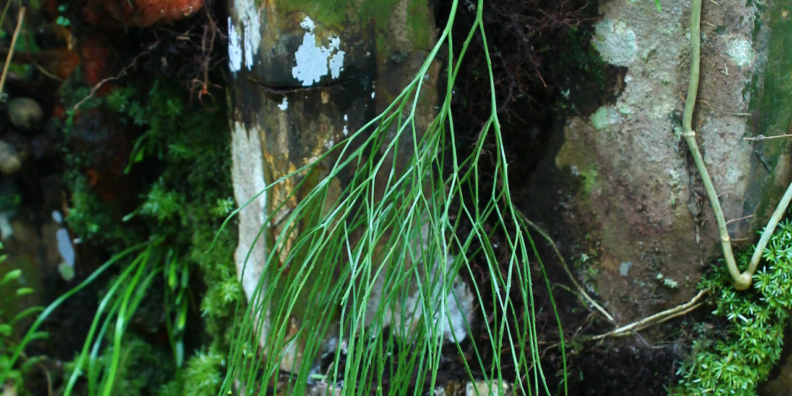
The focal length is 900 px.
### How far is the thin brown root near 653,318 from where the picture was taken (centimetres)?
48.4 cm

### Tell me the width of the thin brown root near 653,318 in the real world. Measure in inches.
0.2 in

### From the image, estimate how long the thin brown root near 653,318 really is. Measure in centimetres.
7.0 cm

